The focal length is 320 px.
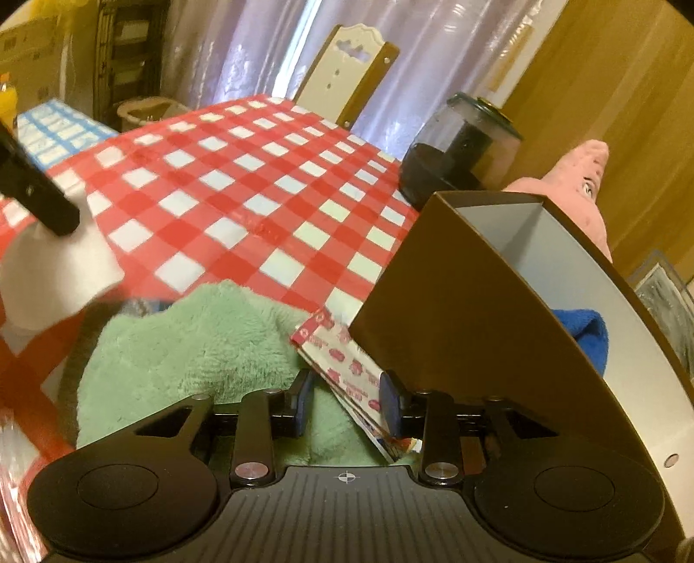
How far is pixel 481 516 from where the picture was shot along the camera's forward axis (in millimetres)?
43

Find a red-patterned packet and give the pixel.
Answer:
[347, 368]

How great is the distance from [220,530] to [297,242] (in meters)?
0.242

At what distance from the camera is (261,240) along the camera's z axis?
248 millimetres

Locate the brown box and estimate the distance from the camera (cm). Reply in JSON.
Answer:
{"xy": [456, 312], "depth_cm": 15.0}

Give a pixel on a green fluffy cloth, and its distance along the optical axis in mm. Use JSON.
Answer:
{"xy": [187, 341], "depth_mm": 112}

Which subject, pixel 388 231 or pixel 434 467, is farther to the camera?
pixel 388 231

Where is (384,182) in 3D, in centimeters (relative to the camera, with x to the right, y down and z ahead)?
(5.1, -15.6, 40.9)

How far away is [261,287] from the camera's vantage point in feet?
0.722

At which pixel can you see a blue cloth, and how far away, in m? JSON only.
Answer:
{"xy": [585, 333], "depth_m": 0.215}

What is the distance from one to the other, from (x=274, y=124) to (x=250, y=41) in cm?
125.7

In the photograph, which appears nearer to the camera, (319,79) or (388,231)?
(388,231)

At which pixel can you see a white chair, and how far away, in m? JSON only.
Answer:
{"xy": [347, 82], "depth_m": 0.753}

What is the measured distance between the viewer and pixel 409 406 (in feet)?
0.319

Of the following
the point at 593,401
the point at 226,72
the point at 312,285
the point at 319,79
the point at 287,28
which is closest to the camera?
the point at 593,401

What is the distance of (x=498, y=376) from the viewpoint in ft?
0.456

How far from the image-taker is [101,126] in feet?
2.287

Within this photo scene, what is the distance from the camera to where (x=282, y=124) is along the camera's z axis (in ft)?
1.345

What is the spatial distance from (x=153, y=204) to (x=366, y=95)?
711 mm

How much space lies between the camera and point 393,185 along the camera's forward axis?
41.2 cm

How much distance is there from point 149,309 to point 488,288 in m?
0.170

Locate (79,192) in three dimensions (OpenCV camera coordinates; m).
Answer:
(-0.136, -0.055, 0.117)
